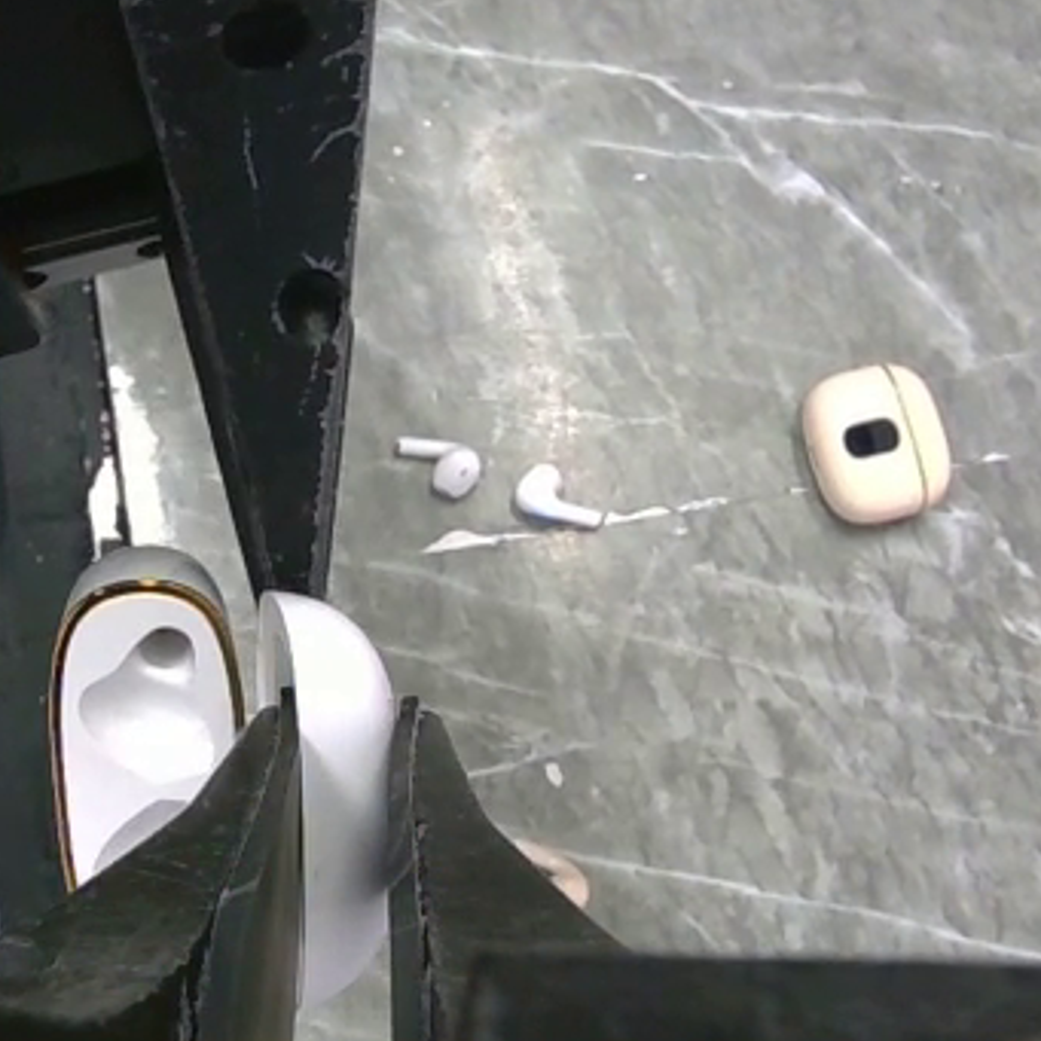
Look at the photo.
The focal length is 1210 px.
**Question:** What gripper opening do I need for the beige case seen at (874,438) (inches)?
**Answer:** 1.8

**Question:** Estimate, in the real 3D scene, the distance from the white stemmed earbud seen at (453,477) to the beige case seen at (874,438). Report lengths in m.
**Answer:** 0.144

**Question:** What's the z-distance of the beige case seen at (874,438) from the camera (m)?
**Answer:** 0.407

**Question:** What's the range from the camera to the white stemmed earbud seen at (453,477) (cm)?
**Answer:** 42.2

